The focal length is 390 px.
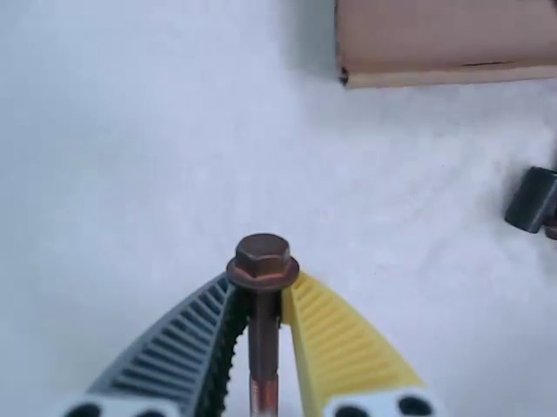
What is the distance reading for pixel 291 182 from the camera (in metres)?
0.23

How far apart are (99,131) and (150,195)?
1.79 inches

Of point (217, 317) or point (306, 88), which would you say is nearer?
point (217, 317)

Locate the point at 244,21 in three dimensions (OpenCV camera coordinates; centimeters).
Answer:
(-1.8, -9.8, 20.5)

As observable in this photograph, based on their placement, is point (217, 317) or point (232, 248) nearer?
point (217, 317)

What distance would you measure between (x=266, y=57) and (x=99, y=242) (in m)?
0.15

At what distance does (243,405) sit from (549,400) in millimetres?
209

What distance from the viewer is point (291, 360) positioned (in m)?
0.27

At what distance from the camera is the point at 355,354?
0.09 meters

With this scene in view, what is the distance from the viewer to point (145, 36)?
0.686 feet

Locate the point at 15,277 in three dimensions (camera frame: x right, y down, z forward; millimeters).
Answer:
(-173, 45, 257)

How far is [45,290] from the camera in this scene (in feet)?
0.85

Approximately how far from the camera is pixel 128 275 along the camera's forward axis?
9.97 inches

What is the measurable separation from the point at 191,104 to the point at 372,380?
180mm

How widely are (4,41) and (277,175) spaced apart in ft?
0.54

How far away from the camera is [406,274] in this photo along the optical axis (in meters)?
0.24

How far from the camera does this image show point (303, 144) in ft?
0.74

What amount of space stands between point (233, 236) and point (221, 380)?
0.15m

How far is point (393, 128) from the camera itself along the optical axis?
0.22 metres

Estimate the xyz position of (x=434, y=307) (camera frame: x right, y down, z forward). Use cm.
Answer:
(9.8, 6.2, 25.0)
